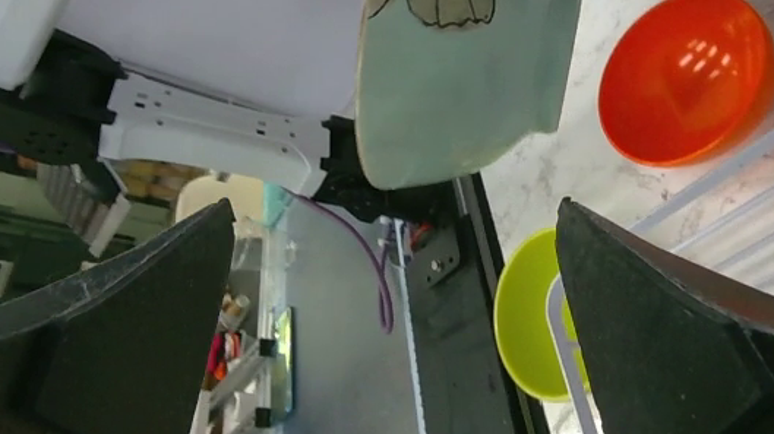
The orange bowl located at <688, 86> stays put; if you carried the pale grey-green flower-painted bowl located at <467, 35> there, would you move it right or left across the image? Right.
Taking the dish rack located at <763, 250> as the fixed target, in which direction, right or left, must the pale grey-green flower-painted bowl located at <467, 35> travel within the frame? Right.
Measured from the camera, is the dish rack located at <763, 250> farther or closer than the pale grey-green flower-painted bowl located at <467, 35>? Farther.
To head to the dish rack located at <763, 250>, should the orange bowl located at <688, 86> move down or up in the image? Down.
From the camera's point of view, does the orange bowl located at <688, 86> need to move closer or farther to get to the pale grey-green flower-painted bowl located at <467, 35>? Closer.
